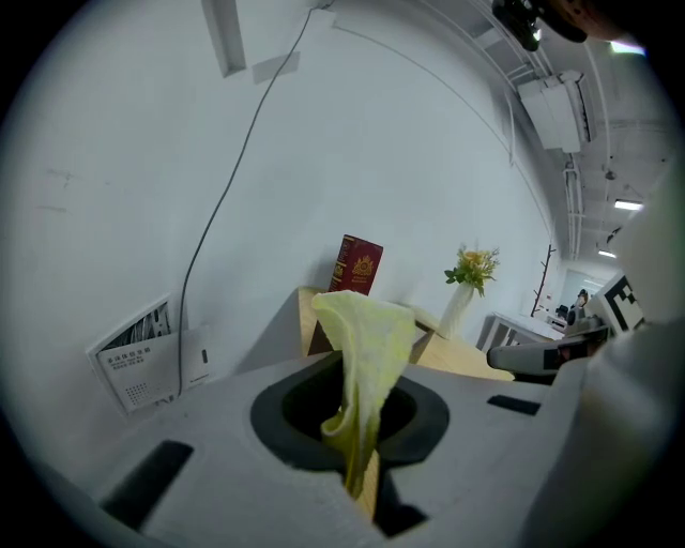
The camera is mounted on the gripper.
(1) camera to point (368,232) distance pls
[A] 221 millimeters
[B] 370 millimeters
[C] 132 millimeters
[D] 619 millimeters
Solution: [D] 619 millimeters
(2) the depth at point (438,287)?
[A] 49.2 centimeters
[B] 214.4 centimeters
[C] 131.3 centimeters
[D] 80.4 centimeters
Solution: [D] 80.4 centimeters
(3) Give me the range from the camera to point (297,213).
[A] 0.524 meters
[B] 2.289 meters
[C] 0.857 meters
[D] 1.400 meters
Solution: [A] 0.524 meters
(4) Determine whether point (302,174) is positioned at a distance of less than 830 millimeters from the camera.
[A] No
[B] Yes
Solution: [B] Yes
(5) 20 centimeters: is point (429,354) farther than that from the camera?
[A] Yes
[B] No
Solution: [A] Yes
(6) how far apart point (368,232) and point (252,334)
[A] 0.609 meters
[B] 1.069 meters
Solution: [A] 0.609 meters
